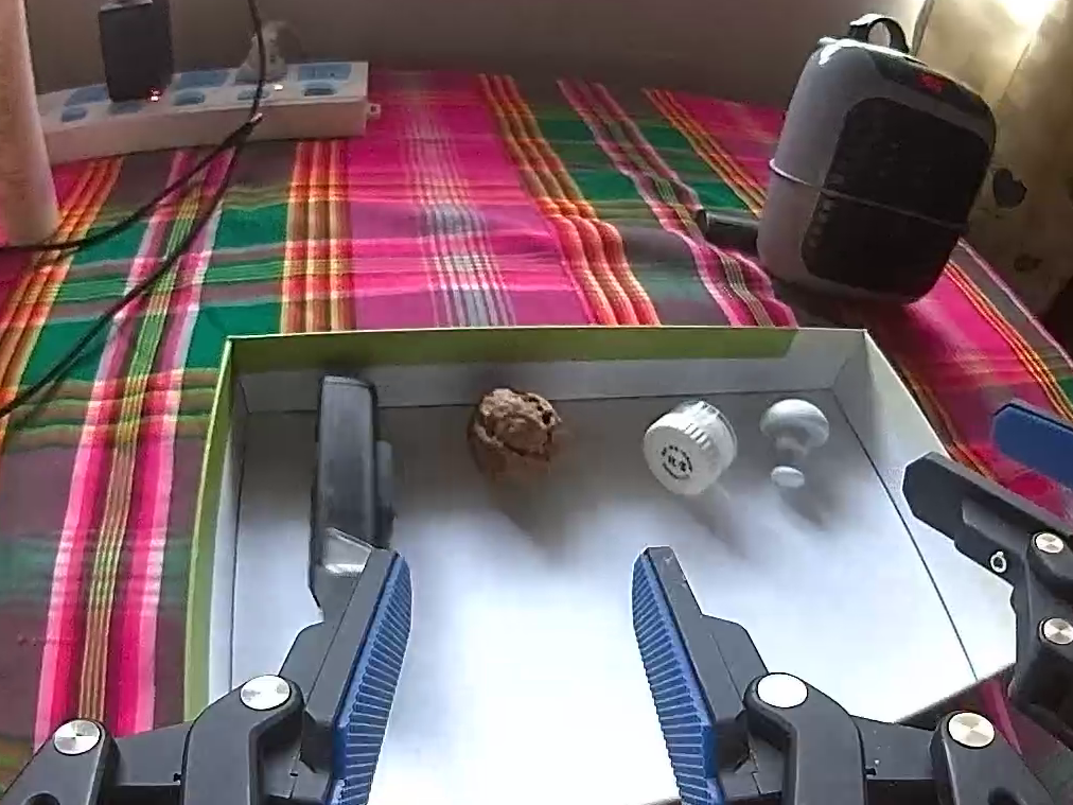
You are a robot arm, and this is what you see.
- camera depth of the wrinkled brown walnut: 19.4 centimetres
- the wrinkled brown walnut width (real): 2.8 centimetres
